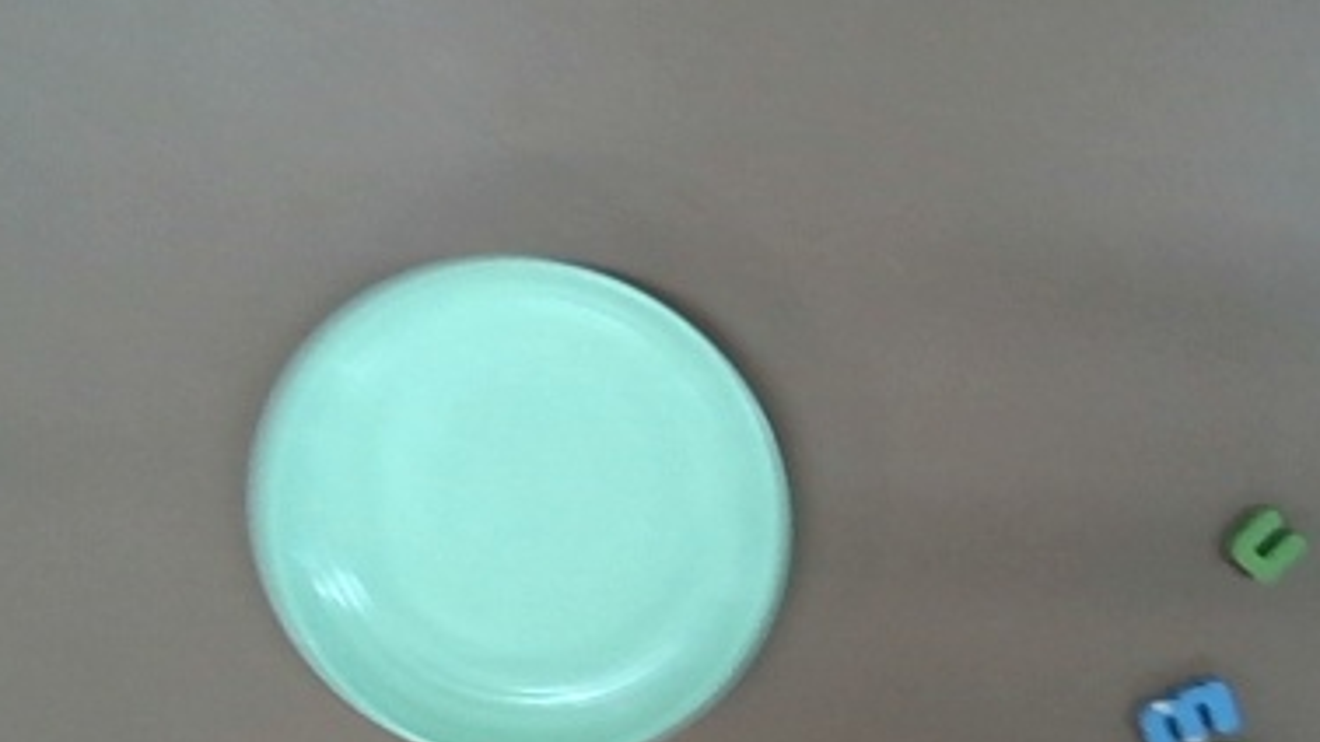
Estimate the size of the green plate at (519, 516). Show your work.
Real span: about 20.4 cm
Edge pixels: (326, 321), (710, 704)
Span in the image = sqrt((710 - 326)^2 + (704 - 321)^2) = 542 px
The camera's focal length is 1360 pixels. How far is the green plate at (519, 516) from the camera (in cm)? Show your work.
Depth = focal length * real span / span in the image = 1360 * 20.4 / 542 = 51.2 cm
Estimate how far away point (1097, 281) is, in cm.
51.7
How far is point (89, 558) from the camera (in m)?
0.54
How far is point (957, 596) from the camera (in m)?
0.55
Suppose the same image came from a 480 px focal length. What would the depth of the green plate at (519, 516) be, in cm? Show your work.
Depth = focal length * real span / span in the image = 480 * 20.4 / 542 = 18.1 cm
